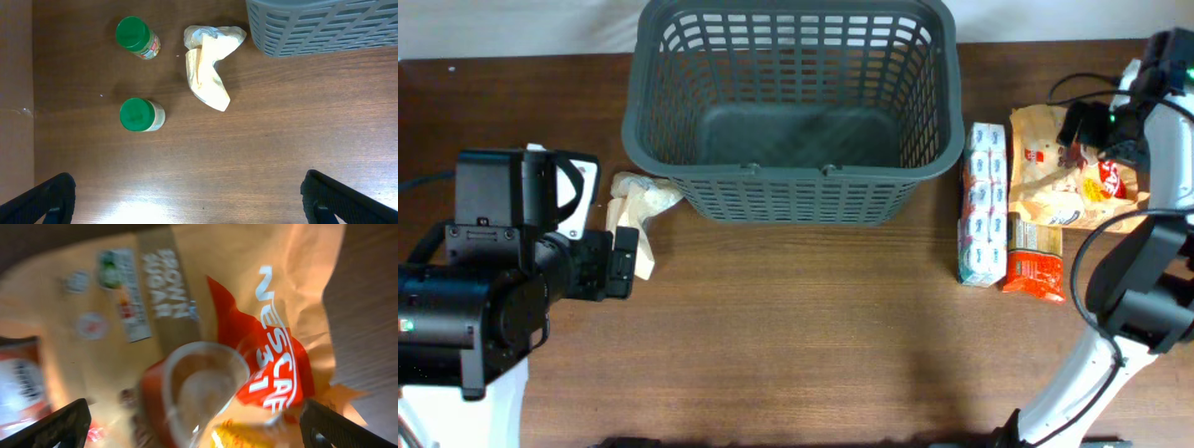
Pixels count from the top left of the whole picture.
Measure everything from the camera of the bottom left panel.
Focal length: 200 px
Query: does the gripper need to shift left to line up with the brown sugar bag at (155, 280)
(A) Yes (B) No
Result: A
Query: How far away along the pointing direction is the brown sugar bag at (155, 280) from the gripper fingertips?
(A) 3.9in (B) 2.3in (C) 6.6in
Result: A
